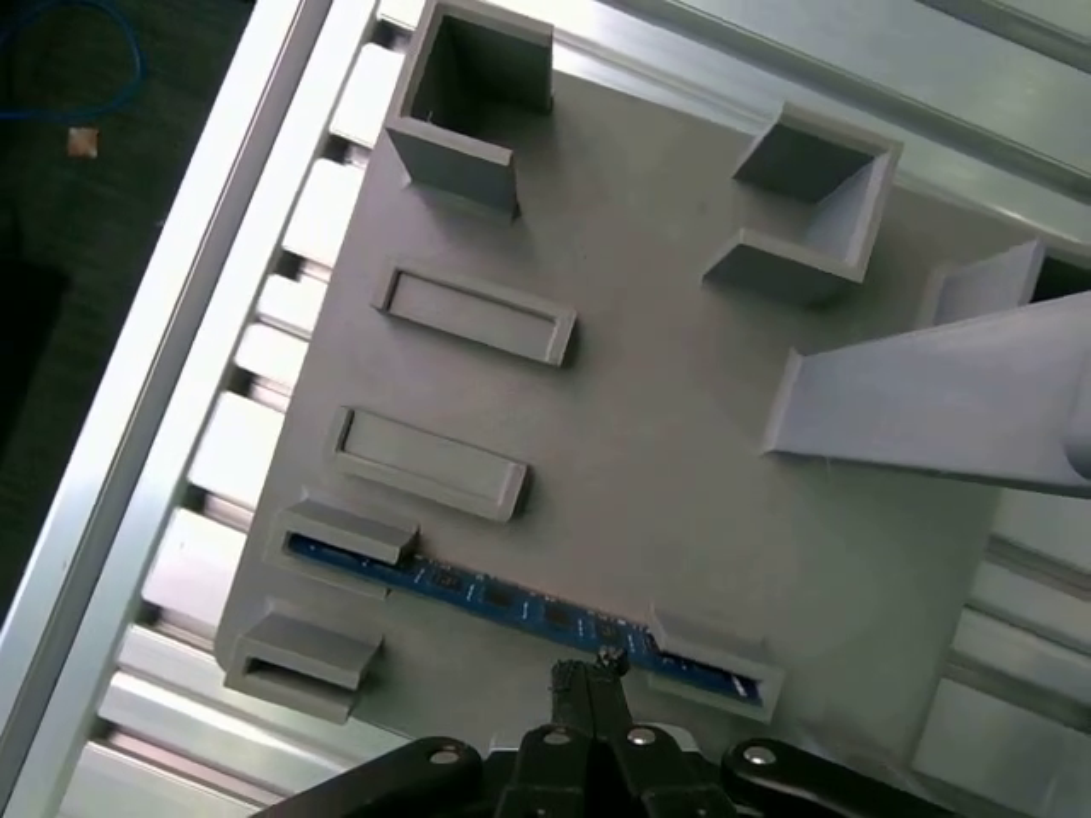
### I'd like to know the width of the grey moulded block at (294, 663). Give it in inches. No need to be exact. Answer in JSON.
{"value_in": 1}

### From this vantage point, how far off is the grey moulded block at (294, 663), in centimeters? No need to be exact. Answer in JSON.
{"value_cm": 18}

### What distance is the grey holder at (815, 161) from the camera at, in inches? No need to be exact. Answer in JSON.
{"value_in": 7}

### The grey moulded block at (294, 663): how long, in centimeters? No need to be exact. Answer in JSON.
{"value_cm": 4}

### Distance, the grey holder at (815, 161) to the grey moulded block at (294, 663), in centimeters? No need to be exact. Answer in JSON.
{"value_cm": 20}

